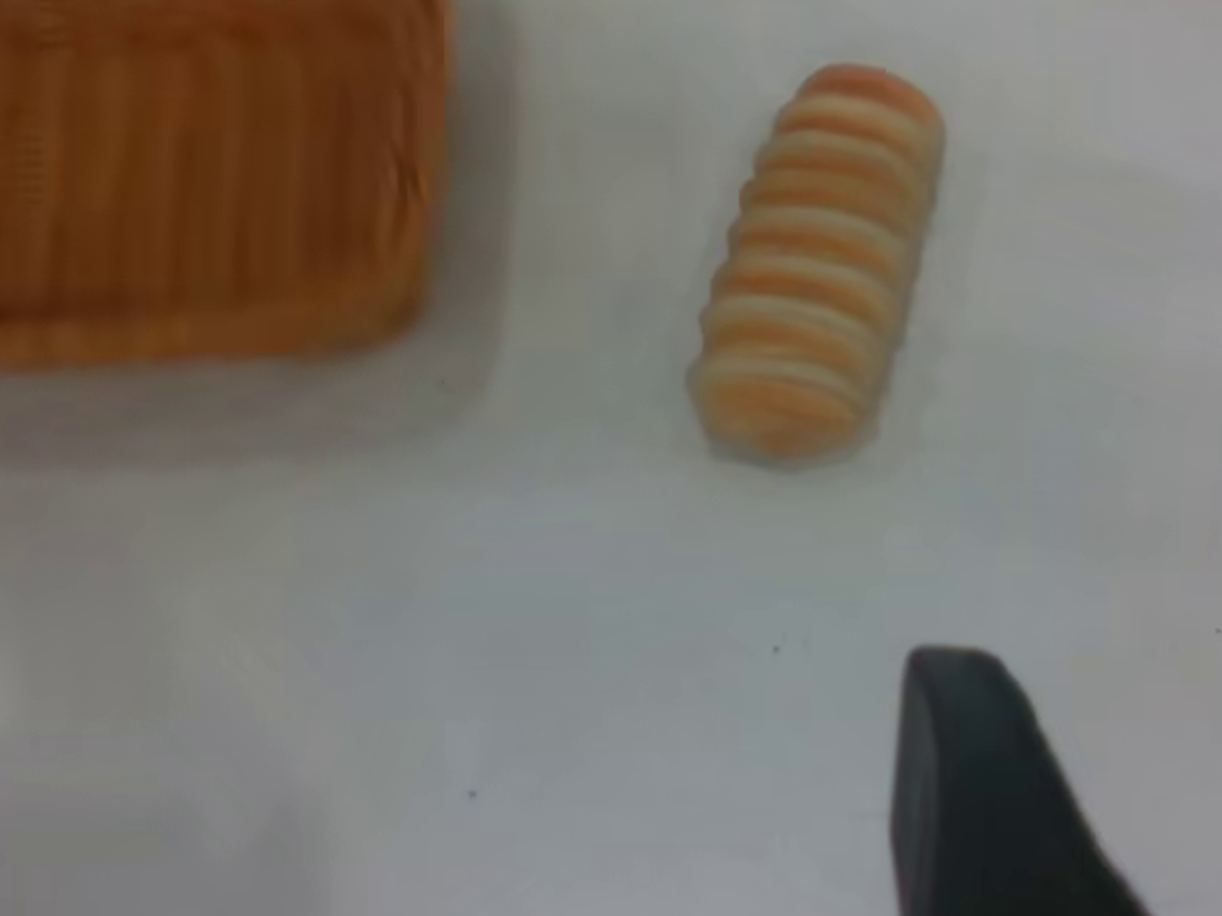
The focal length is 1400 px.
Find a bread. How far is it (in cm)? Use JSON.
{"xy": [808, 298], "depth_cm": 44.6}
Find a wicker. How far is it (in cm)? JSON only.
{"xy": [148, 56], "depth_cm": 55.5}
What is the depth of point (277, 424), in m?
0.499
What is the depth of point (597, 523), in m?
0.467
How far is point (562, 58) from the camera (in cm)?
55.5
